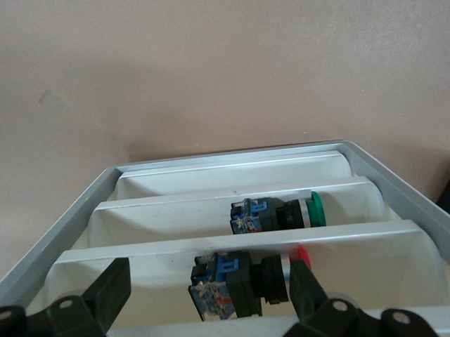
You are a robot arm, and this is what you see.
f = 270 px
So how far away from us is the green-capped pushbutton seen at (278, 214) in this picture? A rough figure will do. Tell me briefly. Somewhere near 23 cm.
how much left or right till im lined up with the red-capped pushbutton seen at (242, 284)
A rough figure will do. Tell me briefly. 2 cm right or so.
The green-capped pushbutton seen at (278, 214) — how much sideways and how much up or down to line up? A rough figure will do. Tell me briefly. Correction is 5 cm right and 2 cm up.
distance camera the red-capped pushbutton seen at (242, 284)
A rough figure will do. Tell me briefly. Approximately 16 cm.
